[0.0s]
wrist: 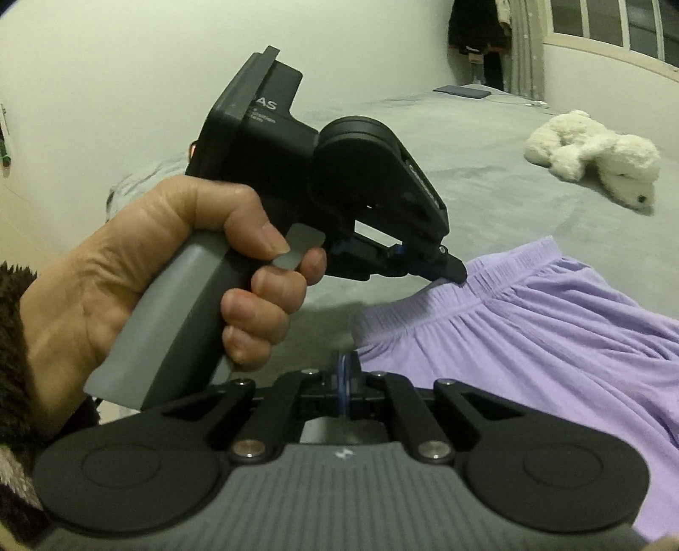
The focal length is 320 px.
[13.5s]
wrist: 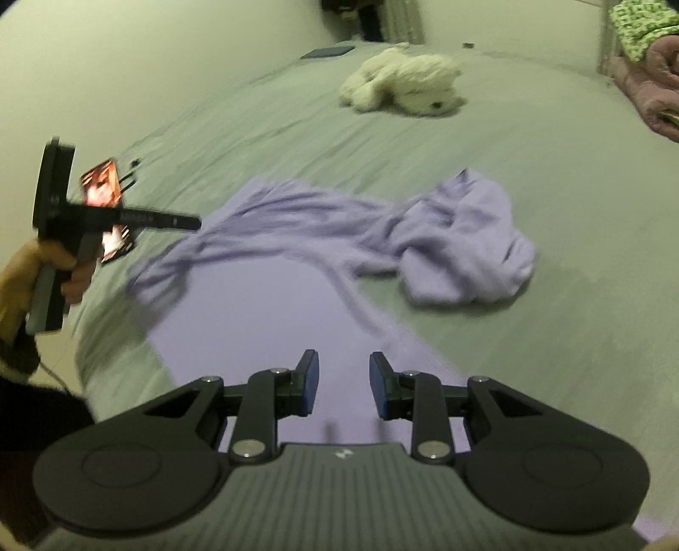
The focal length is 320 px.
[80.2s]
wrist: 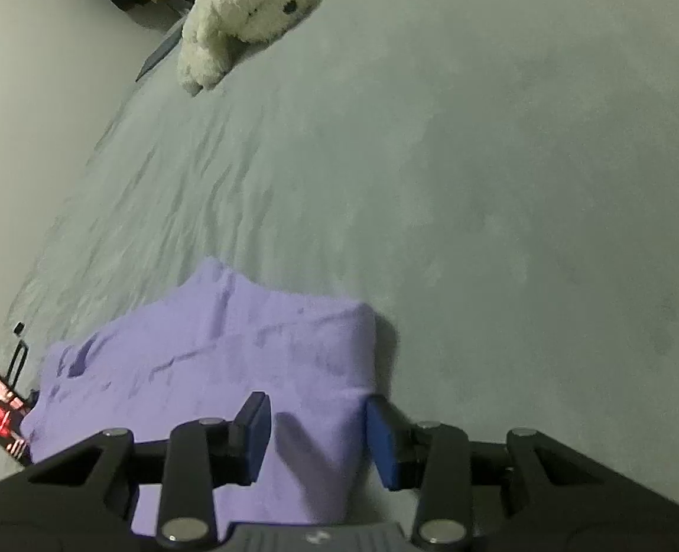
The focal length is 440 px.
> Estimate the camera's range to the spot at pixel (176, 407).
20.2 cm.
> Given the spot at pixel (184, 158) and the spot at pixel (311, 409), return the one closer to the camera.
The spot at pixel (311, 409).
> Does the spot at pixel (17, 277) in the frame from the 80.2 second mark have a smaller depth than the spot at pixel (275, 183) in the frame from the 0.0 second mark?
No.
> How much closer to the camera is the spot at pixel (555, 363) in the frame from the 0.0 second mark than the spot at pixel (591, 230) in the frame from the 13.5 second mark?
11.1 cm.
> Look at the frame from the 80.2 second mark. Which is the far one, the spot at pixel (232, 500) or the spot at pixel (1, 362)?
The spot at pixel (1, 362).
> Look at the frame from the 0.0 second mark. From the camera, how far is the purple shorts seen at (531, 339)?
17.1 cm.
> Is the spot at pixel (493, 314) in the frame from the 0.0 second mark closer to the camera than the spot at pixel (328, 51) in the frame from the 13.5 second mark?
Yes.
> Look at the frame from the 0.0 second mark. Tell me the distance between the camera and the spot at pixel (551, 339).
17.1 cm.
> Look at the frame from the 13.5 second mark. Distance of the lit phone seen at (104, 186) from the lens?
38.5 cm.
